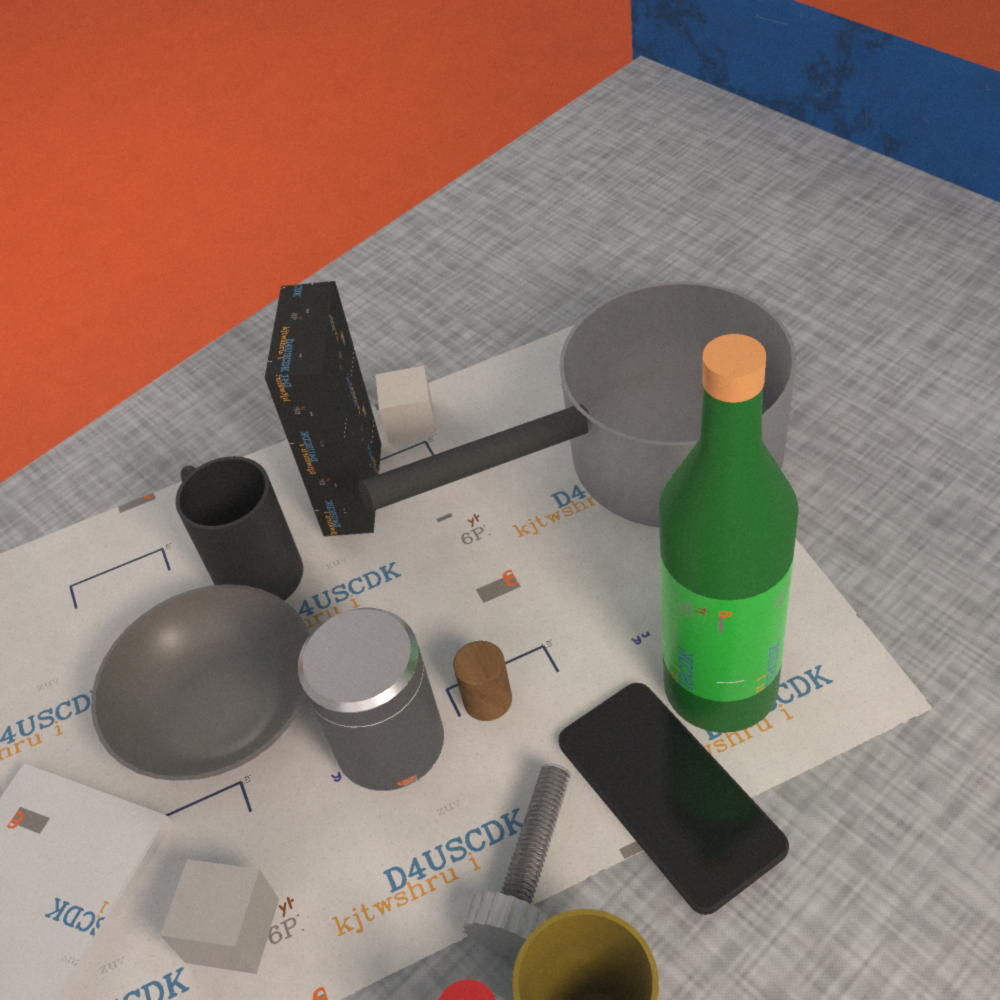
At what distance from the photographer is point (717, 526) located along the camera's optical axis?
64.0cm

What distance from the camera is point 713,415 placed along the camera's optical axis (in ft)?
1.974

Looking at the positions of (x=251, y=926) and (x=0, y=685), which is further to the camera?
(x=0, y=685)

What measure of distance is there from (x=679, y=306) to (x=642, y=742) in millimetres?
352

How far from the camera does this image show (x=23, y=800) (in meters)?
0.806

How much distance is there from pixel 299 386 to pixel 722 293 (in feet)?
1.096

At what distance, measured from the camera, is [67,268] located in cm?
223.4

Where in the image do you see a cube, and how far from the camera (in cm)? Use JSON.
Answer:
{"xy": [405, 404], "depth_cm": 96.1}

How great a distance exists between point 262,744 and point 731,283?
22.45 inches

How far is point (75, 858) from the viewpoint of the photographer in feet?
2.541

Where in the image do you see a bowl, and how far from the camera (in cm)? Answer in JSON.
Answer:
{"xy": [200, 683], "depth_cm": 85.7}

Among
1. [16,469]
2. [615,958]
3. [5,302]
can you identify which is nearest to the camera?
[615,958]

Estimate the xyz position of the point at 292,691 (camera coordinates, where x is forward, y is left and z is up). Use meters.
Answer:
(0.831, 0.142, -0.131)

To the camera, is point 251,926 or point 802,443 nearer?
point 251,926

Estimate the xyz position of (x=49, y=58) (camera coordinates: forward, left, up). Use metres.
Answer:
(2.750, 1.021, 1.001)

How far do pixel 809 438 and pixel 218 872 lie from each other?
53.7 cm

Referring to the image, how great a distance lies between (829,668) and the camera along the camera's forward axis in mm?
810

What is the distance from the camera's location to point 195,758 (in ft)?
2.678

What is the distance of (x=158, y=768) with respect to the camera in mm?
796
